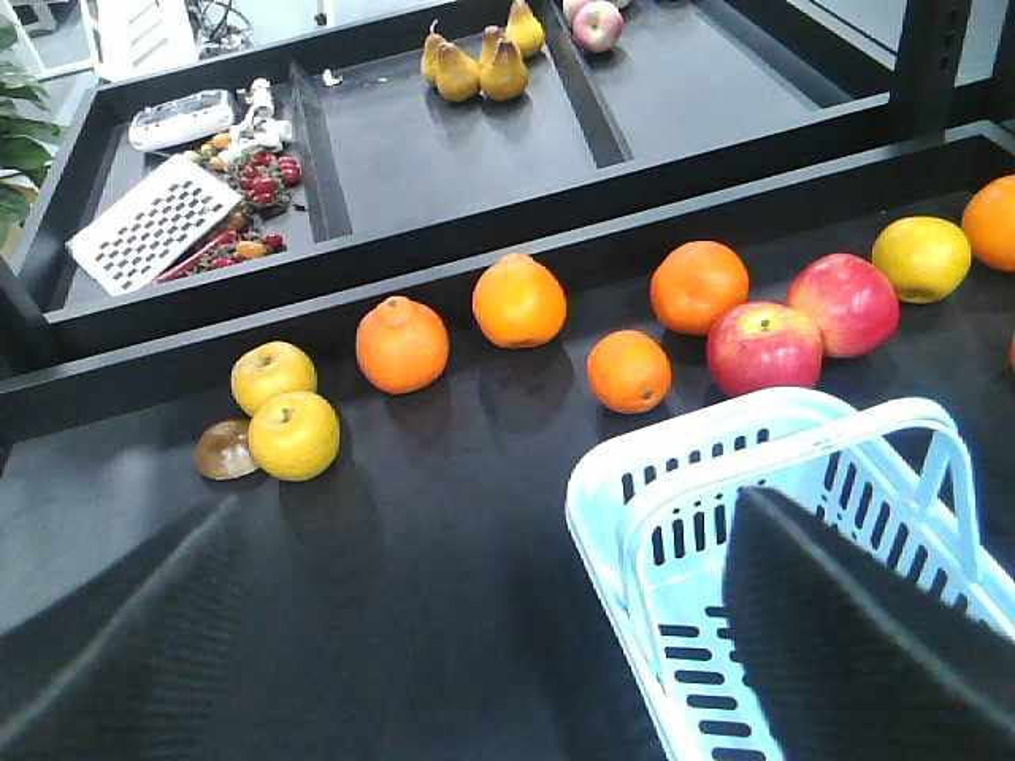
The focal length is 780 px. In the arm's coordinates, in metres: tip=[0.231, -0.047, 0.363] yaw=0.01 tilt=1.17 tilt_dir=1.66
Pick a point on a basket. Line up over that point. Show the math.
Basket: pixel (654, 492)
Where the gripper would land: below the picture
Error right in the picture ≈ 0.046 m
Error up in the picture ≈ 0.148 m
Picture right, in the arm's axes = (cos(yaw), sin(yaw)) = (cos(0.01), sin(0.01)) = (1.000, 0.010)
Picture up, in the arm's axes = (-sin(yaw), cos(yaw)) = (-0.010, 1.000)
Move = error right · picture right + error up · picture up = 0.046 · (1.000, 0.010) + 0.148 · (-0.010, 1.000) = (0.045, 0.148) m
Target = tip + move = (0.231, -0.047) + (0.045, 0.148) = (0.276, 0.101) m
Length of the move = √(0.045² + 0.148²) = 0.155 m
Lined up before moving (within 0.02 m)? 0.155 ≥ 0.02, so no
